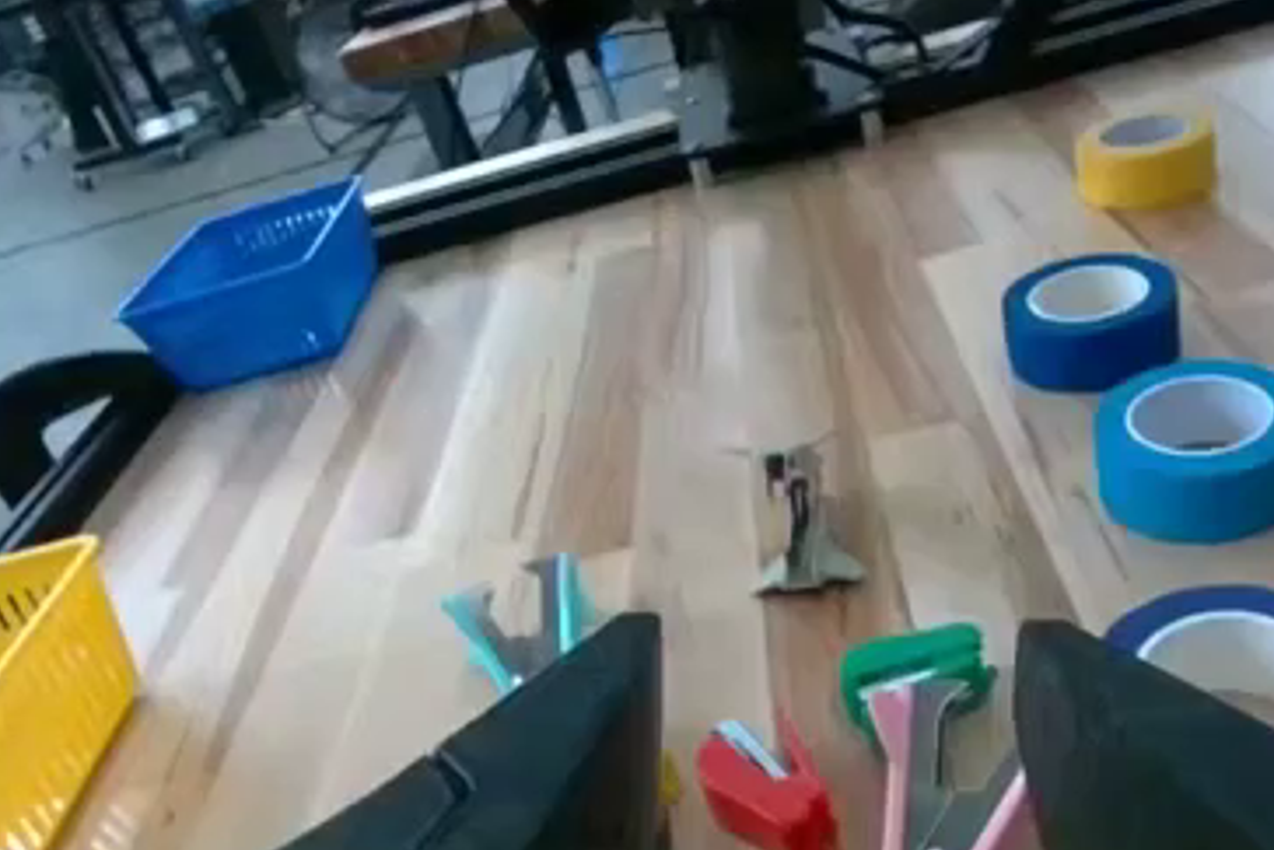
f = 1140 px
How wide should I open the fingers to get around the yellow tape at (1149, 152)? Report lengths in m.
0.059 m.
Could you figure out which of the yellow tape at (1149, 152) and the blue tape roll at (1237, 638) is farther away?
The yellow tape.
